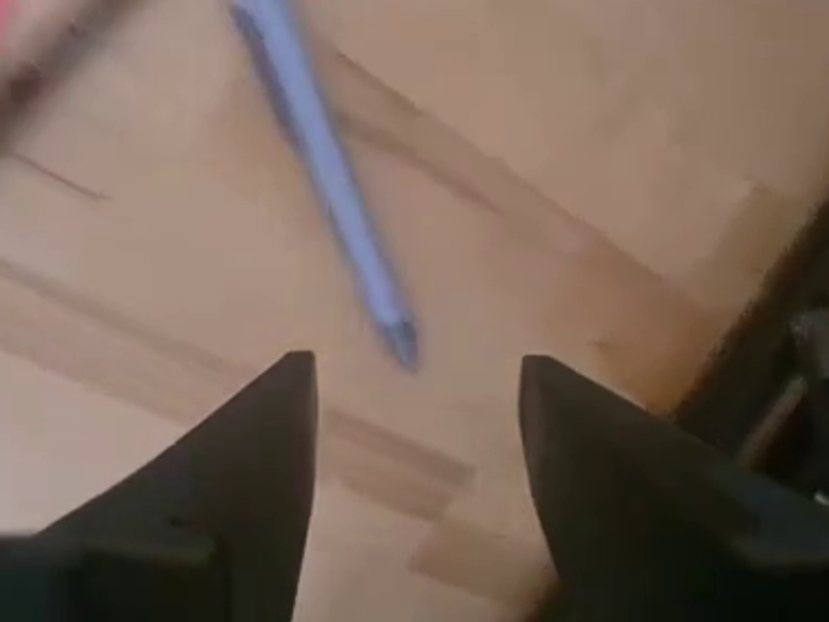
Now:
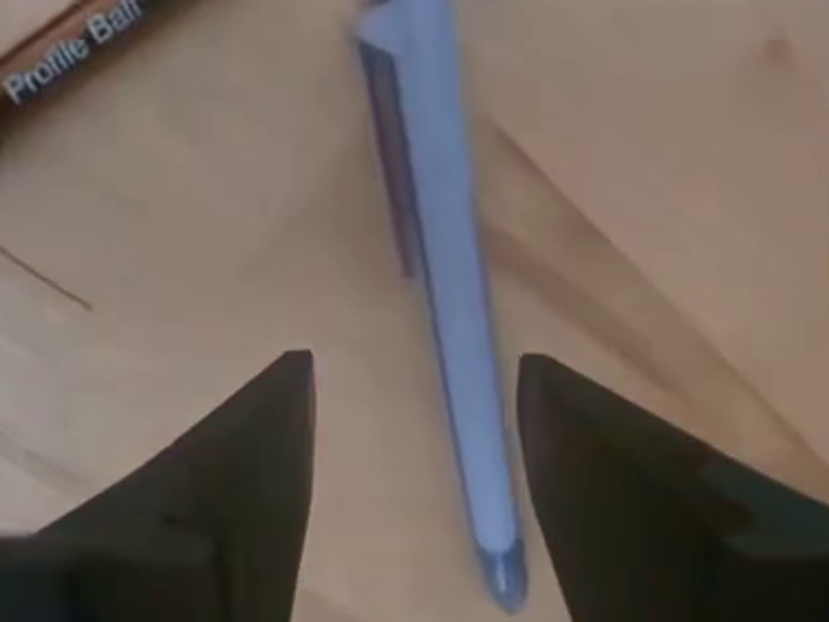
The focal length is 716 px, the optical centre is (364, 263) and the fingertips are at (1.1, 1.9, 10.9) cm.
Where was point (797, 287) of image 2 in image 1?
[561, 126]
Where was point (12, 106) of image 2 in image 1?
[36, 78]
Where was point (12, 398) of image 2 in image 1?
[62, 261]
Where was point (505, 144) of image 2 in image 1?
[337, 55]
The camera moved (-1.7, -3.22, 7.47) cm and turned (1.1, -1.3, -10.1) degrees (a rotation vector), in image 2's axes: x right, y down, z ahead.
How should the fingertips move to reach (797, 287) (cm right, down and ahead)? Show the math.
Same point in image 1: (561, 126)
Lens distortion: small
With the camera's turn undone = (561, 126) rotated by (-1.1, 1.3, 10.1) degrees = (598, 177)
Disparity in x = 598 − 797 = -199 px
Pixels from centre = 598 − 364 = 234 px
Depth = (focal length × move right − pixels from centre × move ahead) / disparity = (716 × (-1.7) − 234 × 7.47) / (-199) = (-1217.2 − 1747.98) / (-199) = -2965.18 / (-199) = 14.9 cm
Right of the camera = (x − centre x) × depth / focal length = (797 − 364) × 14.9 / 716 = 9.0 cm
Down from the camera = (y − centre y) × depth / focal length = (287 − 263) × 14.9 / 716 = 0.5 cm
From the fingertips = (right, down, depth) − fingertips = (9.0, 0.5, 14.9) − (1.1, 1.9, 10.9) = (7.9, -1.4, 4.0) cm
Between the fingers? no
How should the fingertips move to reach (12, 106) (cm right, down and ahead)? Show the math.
Same point in image 1: (36, 78)
Lens distortion: small
With the camera's turn undone = (36, 78) rotated by (-1.1, 1.3, 10.1) degrees = (93, 42)
Disparity in x = 93 − 12 = 81 px
Pixels from centre = 93 − 364 = -271 px
Depth = (focal length × move right − pixels from centre × move ahead) / disparity = (716 × (-1.7) − (-271) × 7.47) / 81 = (-1217.2 − (-2024.37)) / 81 = 807.17 / 81 = 10.0 cm
Right of the camera = (x − centre x) × depth / focal length = (12 − 364) × 10.0 / 716 = -4.9 cm
Down from the camera = (y − centre y) × depth / focal length = (106 − 263) × 10.0 / 716 = -2.2 cm
From the fingertips = (right, down, depth) − fingertips = (-4.9, -2.2, 10.0) − (1.1, 1.9, 10.9) = (-6.0, -4.1, -0.9) cm
Between the fingers? no
